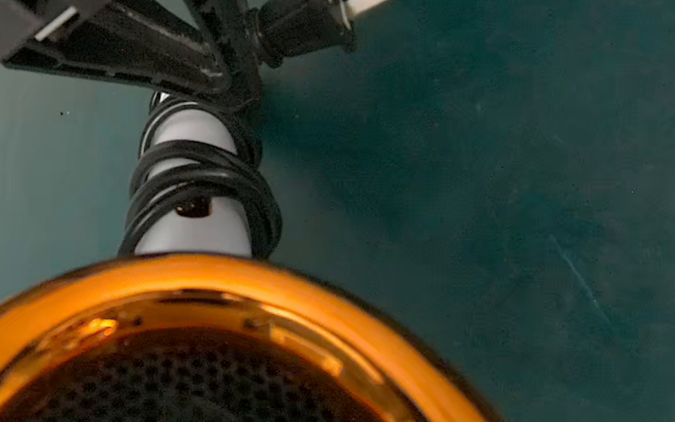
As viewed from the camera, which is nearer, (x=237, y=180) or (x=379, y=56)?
(x=237, y=180)

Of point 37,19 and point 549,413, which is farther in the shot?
point 549,413

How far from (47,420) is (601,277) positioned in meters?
0.157

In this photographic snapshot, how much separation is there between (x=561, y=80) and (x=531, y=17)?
0.020m

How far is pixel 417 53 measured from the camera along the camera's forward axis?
0.616 feet

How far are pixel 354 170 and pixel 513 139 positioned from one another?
5.4 cm

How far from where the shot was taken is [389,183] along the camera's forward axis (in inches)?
7.82

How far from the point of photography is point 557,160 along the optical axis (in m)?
0.172

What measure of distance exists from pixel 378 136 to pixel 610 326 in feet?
0.280

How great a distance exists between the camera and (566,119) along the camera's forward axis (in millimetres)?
170

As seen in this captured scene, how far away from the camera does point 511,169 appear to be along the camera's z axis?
0.179m

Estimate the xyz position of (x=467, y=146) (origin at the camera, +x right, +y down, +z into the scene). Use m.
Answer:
(0.040, -0.021, 0.184)

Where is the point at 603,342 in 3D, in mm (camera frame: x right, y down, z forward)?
(70, 34, 173)

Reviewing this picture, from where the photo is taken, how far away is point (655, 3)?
15.7 cm

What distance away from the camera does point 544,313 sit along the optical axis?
180 mm

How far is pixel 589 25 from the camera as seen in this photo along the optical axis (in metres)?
0.165

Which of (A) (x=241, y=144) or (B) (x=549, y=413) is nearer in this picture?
(A) (x=241, y=144)

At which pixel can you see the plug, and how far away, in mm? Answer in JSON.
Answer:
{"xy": [312, 9], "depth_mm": 148}
